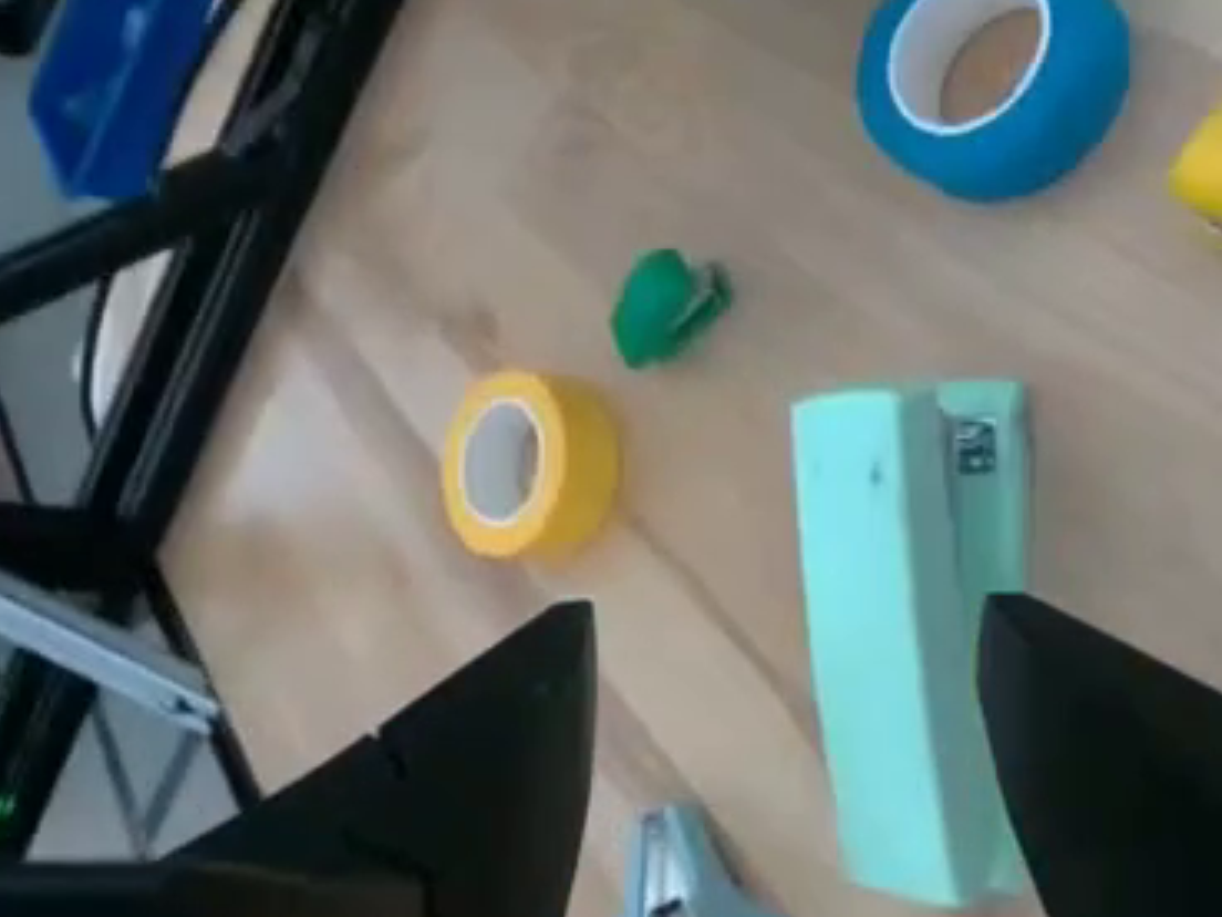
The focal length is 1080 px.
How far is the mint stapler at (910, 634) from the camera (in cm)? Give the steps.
Real size: about 11.2 cm
Endpoints: (909, 387), (913, 902)
Apparent size = sqrt((913 - 909)^2 + (902 - 387)^2) = 515 px
Distance from the camera = focal length * real size / apparent size = 1080 * 11.2 / 515 = 23.5 cm
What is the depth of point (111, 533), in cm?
54.8
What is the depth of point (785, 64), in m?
0.326
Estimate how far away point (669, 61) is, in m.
0.359
